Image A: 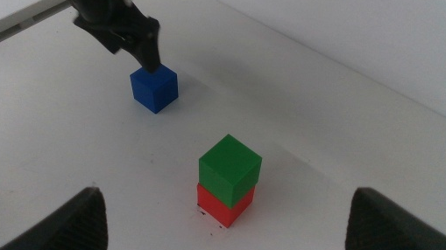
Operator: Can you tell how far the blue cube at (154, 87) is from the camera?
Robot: 555 mm
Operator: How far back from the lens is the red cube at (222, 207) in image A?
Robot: 462 mm
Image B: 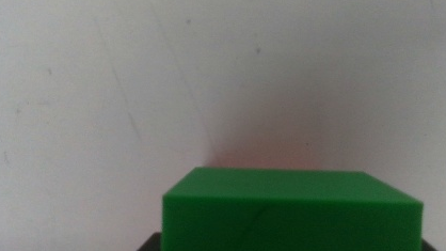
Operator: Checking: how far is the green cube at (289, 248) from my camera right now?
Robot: 97 mm
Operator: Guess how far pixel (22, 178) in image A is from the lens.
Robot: 512 mm
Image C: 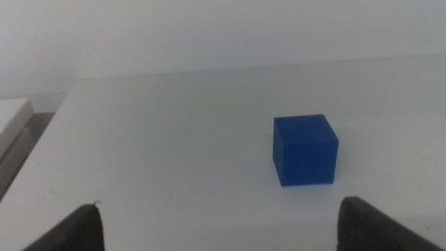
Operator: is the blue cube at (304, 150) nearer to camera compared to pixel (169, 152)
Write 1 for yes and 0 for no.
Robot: 1
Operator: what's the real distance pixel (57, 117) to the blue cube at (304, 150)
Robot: 336 mm
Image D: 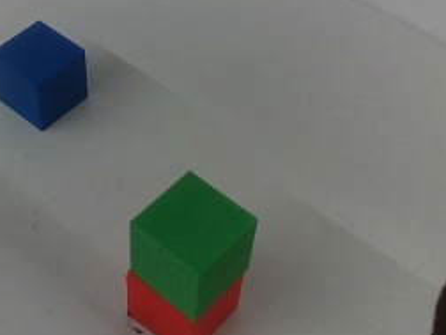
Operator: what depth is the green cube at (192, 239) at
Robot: 423 mm
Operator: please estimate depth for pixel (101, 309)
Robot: 503 mm
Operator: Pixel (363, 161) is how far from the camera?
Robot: 597 mm
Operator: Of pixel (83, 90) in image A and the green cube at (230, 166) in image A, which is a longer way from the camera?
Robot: pixel (83, 90) in image A
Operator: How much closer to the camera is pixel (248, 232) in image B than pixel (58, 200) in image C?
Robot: 269 mm
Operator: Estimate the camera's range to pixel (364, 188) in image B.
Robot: 124 mm
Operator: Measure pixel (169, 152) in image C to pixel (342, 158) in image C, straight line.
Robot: 186 mm
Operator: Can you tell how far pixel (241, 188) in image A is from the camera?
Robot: 437 mm
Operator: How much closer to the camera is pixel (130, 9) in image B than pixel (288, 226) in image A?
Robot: 301 mm
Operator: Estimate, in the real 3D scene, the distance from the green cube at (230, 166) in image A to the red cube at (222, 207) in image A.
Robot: 65 mm
